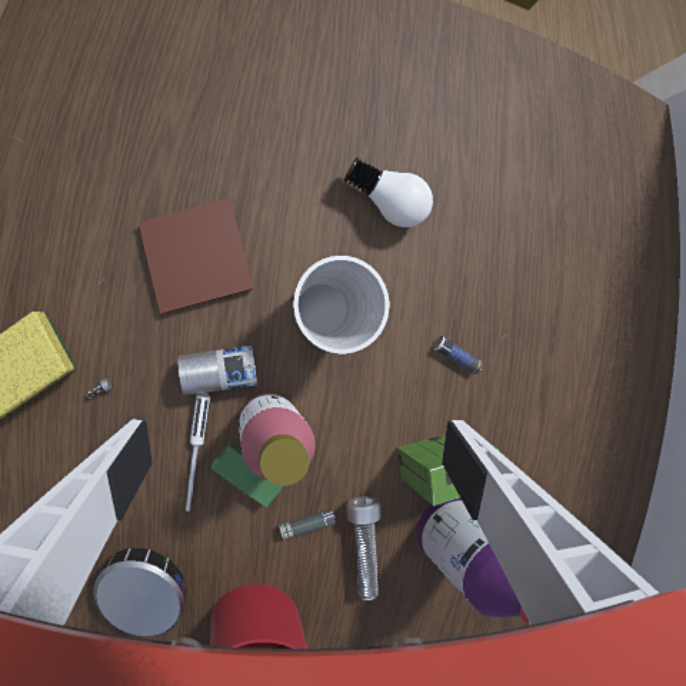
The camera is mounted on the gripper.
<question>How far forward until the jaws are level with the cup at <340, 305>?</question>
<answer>256 millimetres in the pointing direction.</answer>
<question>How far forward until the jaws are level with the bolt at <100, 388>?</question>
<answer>208 millimetres in the pointing direction.</answer>
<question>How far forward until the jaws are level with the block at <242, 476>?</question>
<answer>197 millimetres in the pointing direction.</answer>
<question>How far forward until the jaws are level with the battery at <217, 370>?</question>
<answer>201 millimetres in the pointing direction.</answer>
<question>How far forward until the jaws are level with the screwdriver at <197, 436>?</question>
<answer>205 millimetres in the pointing direction.</answer>
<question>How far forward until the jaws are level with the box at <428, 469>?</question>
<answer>166 millimetres in the pointing direction.</answer>
